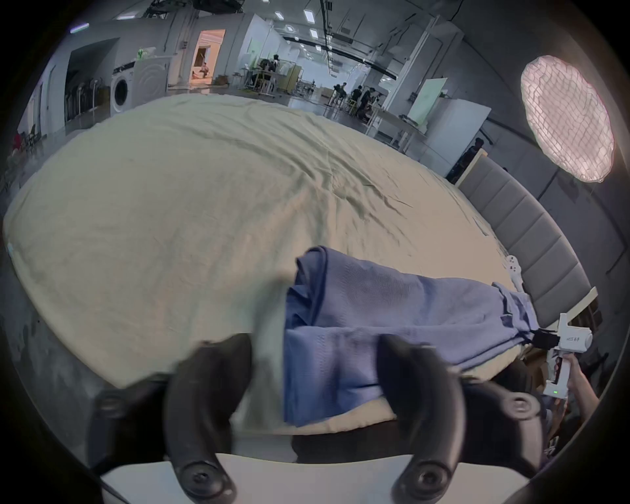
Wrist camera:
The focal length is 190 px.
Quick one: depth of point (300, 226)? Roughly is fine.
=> Roughly 21 centimetres.
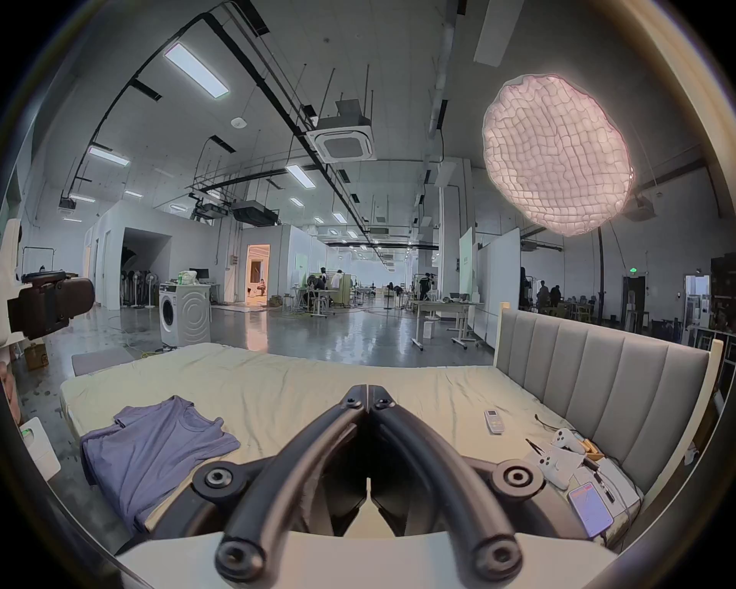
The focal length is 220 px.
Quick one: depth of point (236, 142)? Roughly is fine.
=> Roughly 474 centimetres.
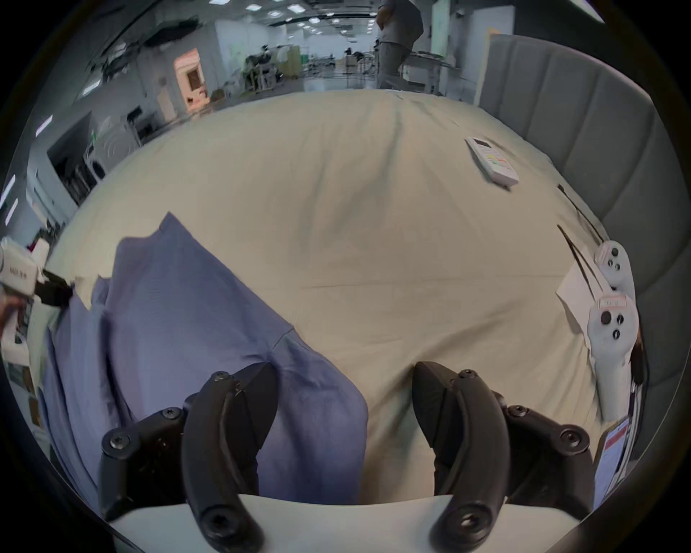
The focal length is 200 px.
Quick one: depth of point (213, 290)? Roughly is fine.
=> Roughly 12 centimetres.
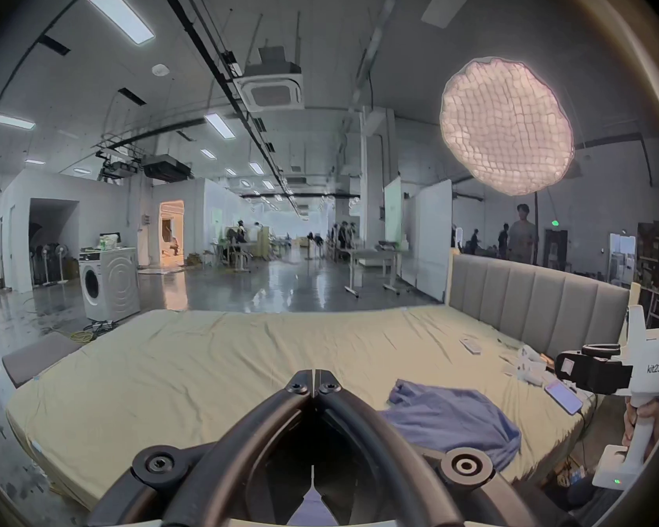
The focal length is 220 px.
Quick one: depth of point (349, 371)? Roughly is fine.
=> Roughly 67 centimetres.
